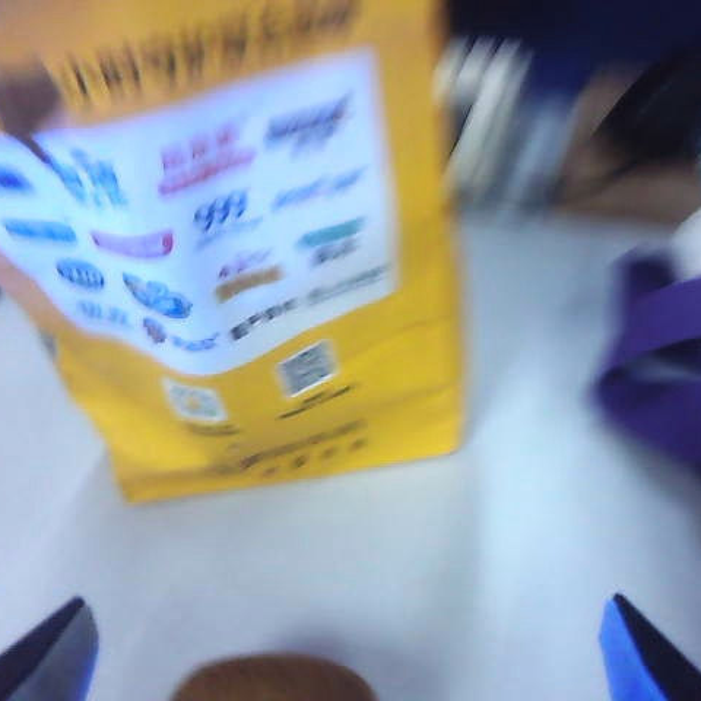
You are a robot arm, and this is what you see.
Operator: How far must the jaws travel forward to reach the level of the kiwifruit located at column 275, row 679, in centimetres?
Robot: 5.7 centimetres or so.
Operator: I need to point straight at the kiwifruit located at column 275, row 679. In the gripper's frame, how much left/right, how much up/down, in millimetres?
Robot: Move the gripper 34 millimetres left and 110 millimetres down.
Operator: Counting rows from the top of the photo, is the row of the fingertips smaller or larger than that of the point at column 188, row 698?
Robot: The row number is smaller for the fingertips.
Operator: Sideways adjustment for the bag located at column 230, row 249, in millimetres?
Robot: 43 millimetres left, approximately.
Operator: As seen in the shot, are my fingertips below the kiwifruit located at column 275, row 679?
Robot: No.
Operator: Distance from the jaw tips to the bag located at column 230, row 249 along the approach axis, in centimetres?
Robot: Around 10.5 centimetres to go.
